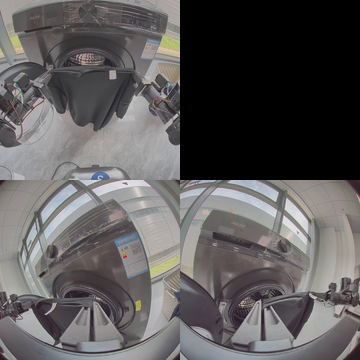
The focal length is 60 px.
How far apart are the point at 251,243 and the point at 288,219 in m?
1.647

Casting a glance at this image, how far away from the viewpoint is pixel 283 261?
252 millimetres

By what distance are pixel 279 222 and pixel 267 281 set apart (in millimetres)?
1183

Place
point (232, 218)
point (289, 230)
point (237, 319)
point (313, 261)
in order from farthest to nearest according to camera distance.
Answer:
point (313, 261) > point (289, 230) > point (237, 319) > point (232, 218)

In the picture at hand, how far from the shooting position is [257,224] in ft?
0.571

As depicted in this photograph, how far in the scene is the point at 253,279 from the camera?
0.211m

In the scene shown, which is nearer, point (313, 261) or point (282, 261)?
point (282, 261)

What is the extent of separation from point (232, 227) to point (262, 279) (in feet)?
0.673

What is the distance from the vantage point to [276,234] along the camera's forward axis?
0.221 metres

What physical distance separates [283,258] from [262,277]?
0.385 feet

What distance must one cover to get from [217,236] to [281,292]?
1.136 ft

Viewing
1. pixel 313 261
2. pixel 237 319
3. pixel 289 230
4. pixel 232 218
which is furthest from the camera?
pixel 313 261

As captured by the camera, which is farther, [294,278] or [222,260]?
[294,278]

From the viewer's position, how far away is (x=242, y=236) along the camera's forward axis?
0.146 metres

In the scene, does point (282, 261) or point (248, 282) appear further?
point (282, 261)

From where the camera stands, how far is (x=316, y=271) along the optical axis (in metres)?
1.956

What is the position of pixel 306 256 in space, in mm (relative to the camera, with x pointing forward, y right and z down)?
(368, 238, -85)

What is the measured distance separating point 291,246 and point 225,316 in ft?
1.394

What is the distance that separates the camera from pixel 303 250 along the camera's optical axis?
1.780m

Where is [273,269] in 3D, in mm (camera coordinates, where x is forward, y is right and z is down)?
(238, 12, -2)

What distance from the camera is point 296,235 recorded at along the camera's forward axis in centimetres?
147.1

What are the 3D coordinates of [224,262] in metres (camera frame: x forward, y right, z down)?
(0.141, -0.128, -0.020)

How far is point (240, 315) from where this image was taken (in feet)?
0.992
